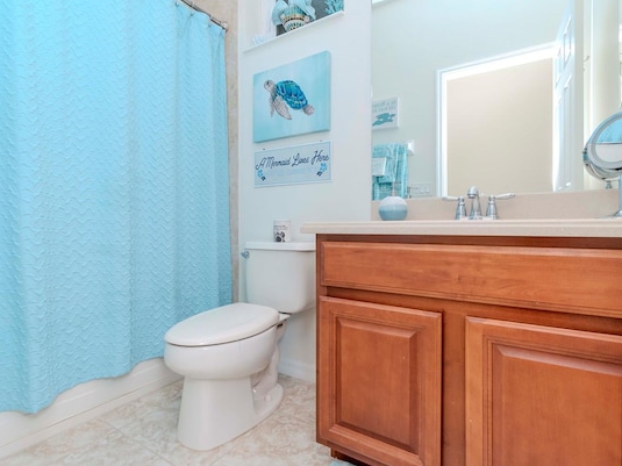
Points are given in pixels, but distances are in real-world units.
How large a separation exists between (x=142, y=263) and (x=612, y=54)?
1.91 metres

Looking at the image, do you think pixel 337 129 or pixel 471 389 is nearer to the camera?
pixel 471 389

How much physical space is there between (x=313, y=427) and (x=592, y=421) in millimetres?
903

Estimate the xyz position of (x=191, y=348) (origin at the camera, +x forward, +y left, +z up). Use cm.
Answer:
(106, 39, -37)

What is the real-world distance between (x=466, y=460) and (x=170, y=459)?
907mm

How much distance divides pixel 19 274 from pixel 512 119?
1.81 meters

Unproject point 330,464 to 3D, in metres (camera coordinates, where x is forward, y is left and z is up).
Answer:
(1.07, -0.06, -0.75)

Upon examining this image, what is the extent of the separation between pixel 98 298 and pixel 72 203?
0.37 meters

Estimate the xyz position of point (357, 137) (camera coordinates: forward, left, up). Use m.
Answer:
(1.53, -0.21, 0.43)

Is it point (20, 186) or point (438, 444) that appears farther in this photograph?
point (20, 186)

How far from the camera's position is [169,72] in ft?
5.13

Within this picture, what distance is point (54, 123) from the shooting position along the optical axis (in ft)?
3.79

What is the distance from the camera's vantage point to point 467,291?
2.60 feet

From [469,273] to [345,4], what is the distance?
4.54 ft

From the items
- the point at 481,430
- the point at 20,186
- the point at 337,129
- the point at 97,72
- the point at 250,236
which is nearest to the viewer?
the point at 481,430

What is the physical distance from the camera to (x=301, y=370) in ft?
5.59

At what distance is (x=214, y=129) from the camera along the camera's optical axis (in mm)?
1804

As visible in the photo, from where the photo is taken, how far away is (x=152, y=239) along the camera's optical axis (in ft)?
4.86

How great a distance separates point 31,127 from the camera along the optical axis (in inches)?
42.9

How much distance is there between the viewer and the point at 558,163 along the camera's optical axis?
1.20 metres

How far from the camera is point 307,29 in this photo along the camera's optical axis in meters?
1.66

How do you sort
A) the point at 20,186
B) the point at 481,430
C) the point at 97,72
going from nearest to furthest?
the point at 481,430 → the point at 20,186 → the point at 97,72

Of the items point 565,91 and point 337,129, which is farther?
point 337,129
